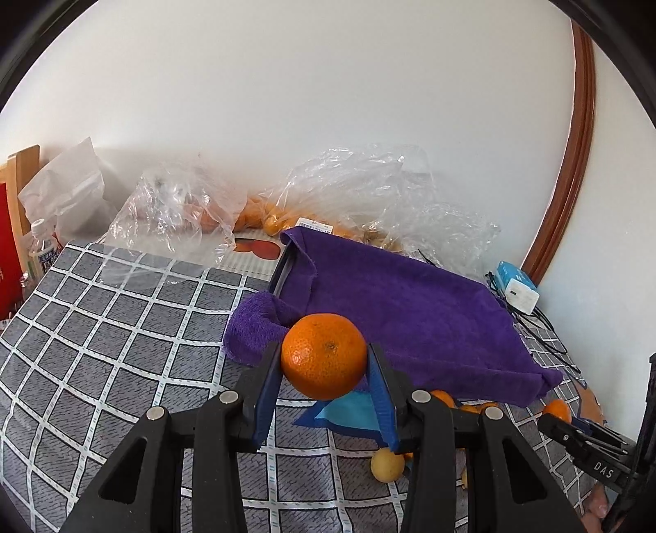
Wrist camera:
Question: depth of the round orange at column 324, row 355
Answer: The round orange at column 324, row 355 sits about 9.7 cm away.

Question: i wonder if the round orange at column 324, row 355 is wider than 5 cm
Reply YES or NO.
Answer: NO

